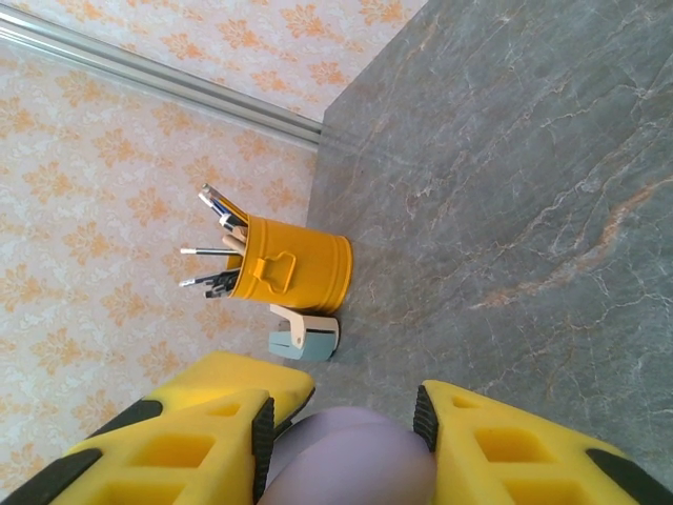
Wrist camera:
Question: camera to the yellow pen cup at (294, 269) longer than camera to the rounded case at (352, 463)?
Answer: yes

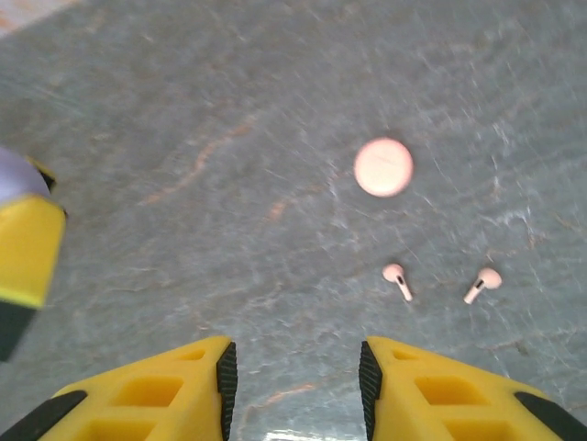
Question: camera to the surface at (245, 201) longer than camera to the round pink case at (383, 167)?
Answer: yes

